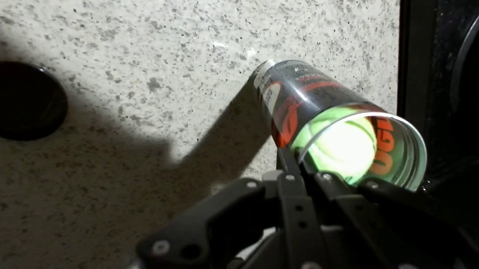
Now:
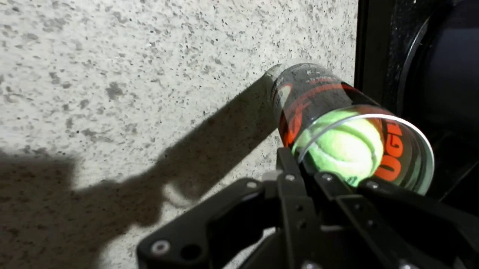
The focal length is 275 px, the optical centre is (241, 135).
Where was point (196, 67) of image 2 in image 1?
[222, 63]
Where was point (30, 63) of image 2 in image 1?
[92, 64]
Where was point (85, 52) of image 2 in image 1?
[131, 55]
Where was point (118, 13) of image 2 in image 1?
[155, 22]
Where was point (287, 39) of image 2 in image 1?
[314, 33]
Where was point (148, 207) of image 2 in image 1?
[184, 181]
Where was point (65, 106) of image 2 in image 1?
[117, 96]
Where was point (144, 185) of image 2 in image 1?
[180, 163]
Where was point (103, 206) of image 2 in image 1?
[147, 177]
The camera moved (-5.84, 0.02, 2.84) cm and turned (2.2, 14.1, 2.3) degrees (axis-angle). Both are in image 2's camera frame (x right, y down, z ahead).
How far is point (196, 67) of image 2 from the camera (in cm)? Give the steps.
Same point in image 1: (222, 63)
Lens distortion: small
Without the rotation = (222, 63) rotated by (-2.2, -14.1, -2.3) degrees = (149, 73)
Disparity in x = 149 − 196 = -47 px
Pixels from centre = 149 − 241 = -92 px
Depth = (focal length × move right − pixels from centre × move ahead) ÷ disparity = (275 × (-5.84) − (-92) × 2.84) ÷ (-47) = (-1606 − (-261.28)) ÷ (-47) = -1344.72 ÷ (-47) = 28.6 cm
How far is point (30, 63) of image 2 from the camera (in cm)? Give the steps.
Same point in image 1: (92, 64)
Lens distortion: small
Without the rotation = (92, 64) rotated by (-2.2, -14.1, -2.3) degrees = (-13, 71)
Disparity in x = -13 − 30 = -43 px
Pixels from centre = -13 − 241 = -254 px
Depth = (focal length × move right − pixels from centre × move ahead) ÷ disparity = (275 × (-5.84) − (-254) × 2.84) ÷ (-43) = (-1606 − (-721.36)) ÷ (-43) = -884.64 ÷ (-43) = 20.6 cm
